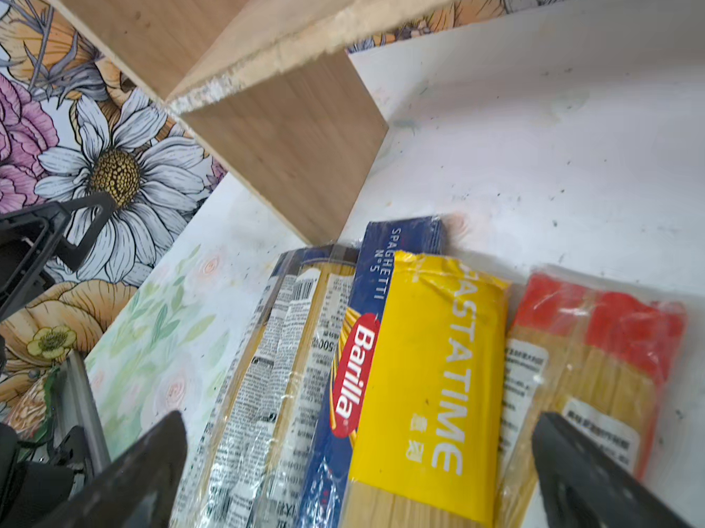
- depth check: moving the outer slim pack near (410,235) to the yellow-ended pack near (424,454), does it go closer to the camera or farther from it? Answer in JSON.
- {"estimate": "closer"}
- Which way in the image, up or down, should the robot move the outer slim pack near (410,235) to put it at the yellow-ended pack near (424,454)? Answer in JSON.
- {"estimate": "down"}
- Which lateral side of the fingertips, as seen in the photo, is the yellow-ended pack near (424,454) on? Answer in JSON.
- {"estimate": "right"}
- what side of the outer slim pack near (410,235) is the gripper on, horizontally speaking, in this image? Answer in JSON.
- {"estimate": "left"}
